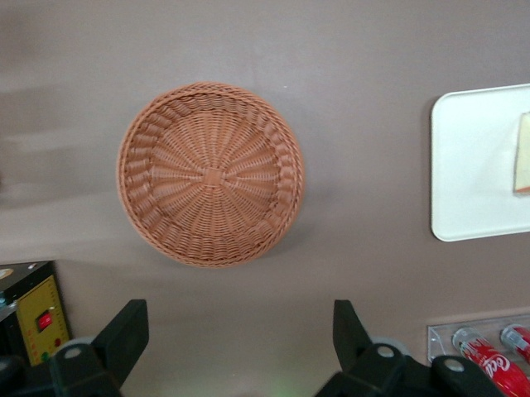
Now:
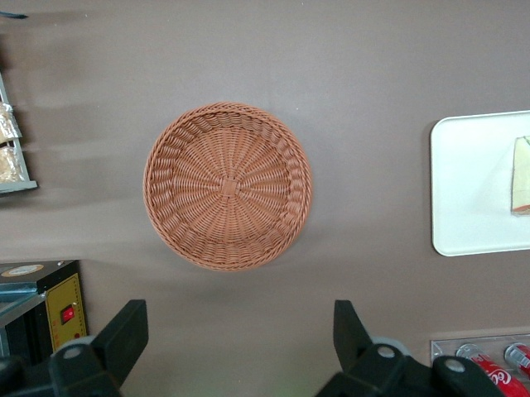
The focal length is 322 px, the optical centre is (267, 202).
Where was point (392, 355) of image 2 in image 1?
on the gripper
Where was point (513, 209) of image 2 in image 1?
[515, 190]
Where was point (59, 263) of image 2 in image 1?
[30, 266]
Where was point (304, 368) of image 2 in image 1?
[299, 359]
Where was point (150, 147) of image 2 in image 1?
[121, 136]
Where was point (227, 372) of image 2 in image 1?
[220, 367]
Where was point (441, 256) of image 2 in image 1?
[440, 242]
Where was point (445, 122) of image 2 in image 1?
[447, 98]
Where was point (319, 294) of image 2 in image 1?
[313, 284]
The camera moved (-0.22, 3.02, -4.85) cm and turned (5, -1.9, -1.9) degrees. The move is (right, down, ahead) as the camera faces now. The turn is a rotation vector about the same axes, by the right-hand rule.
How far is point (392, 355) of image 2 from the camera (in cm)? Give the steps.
Match in image 1: it moves with the camera, so can't triangulate
Estimated depth: about 10.2 cm
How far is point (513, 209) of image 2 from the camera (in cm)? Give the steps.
Match in image 1: (515, 190)
Lens distortion: small
With the camera's turn undone = (515, 190) rotated by (-5, 1.9, 1.9) degrees = (533, 227)
Parallax in x = 533 - 513 = 20 px
Pixels from centre = 533 - 267 = 266 px
Depth = (focal length * move right - pixels from centre * move ahead) / parallax = (322 * (-0.22) - 266 * (-4.85)) / 20 = (-70.84 - (-1290.1)) / 20 = 1219.26 / 20 = 61.0 cm
